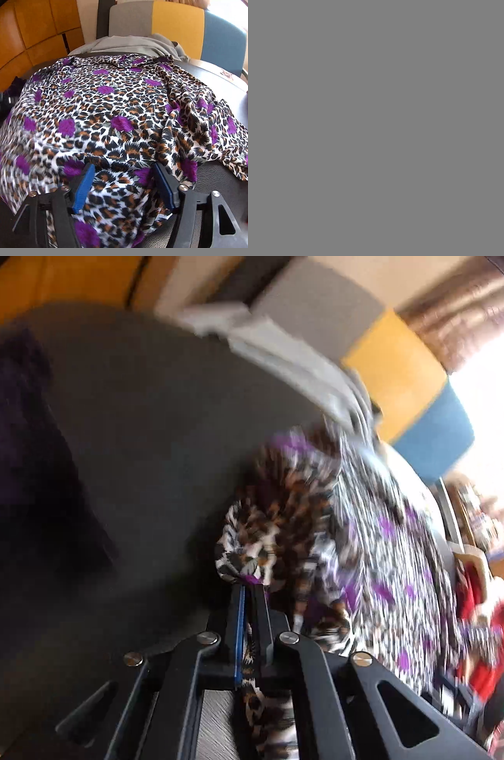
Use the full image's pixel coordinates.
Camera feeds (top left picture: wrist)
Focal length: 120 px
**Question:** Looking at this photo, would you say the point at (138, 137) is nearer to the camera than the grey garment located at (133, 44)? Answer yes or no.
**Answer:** yes

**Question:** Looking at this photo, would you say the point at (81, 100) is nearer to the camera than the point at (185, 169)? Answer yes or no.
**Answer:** no

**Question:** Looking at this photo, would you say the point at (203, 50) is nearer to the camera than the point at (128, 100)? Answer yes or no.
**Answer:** no

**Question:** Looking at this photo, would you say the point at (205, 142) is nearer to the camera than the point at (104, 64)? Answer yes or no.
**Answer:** yes

